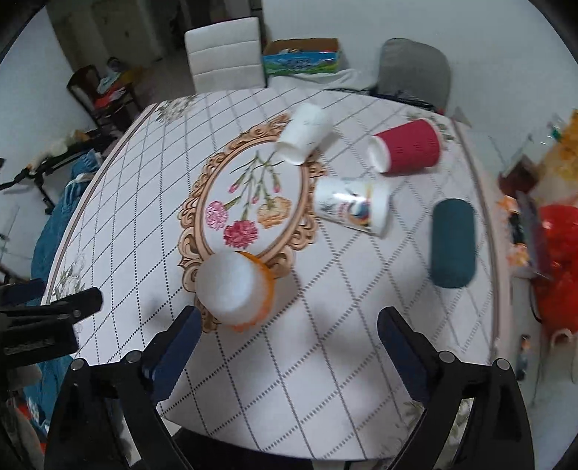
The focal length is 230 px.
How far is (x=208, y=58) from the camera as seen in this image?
2.301 ft

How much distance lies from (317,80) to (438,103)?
1.772 feet

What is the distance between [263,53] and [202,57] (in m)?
0.27

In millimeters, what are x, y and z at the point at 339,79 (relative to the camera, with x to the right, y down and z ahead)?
(181, -563, 672)

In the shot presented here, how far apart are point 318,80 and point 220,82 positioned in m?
0.43

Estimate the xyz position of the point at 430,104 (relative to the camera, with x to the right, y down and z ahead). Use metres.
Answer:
(0.585, -0.551, 0.698)

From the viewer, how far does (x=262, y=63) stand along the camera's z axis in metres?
0.70

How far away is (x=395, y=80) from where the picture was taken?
2.336ft

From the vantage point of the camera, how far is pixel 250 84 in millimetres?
801

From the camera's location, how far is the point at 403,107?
0.988 feet

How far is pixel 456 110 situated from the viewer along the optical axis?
0.66 metres

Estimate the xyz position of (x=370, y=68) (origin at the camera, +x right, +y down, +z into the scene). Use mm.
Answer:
(346, -717, 737)

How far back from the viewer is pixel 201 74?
0.76 meters

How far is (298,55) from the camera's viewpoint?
2.099ft

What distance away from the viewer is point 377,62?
0.71 m
